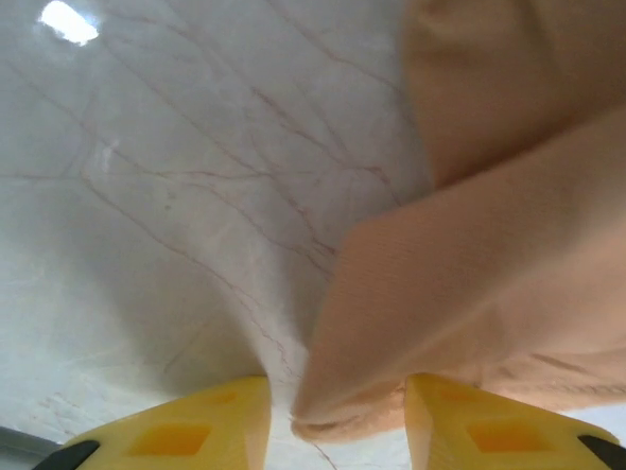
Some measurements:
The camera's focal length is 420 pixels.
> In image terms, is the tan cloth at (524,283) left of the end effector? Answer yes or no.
No.
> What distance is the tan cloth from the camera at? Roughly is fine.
Around 3 inches.
